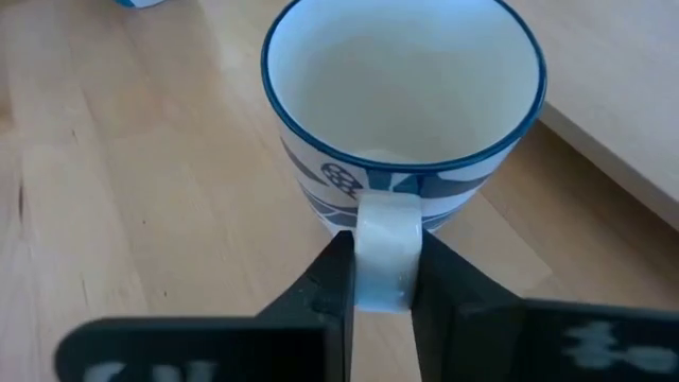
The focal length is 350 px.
| foreground pick, the handle vs the white-and-blue mug @ (404, 80) | The handle. |
| the handle grasp width | 1.6 cm. |
| the white-and-blue mug @ (404, 80) → the handle @ (387, 247) length | 8.1 cm. |
| the handle end-to-end length | 3.2 cm. |
